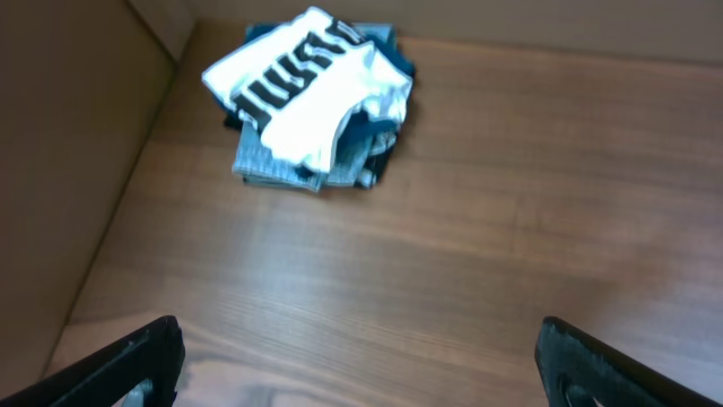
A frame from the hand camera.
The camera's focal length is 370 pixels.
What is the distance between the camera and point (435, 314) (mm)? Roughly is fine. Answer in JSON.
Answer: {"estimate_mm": 505}
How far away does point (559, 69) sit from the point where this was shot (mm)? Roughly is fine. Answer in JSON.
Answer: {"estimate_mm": 618}
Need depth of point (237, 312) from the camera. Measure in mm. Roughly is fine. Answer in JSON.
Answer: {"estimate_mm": 531}
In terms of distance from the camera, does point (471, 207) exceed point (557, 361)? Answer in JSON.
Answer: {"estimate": true}
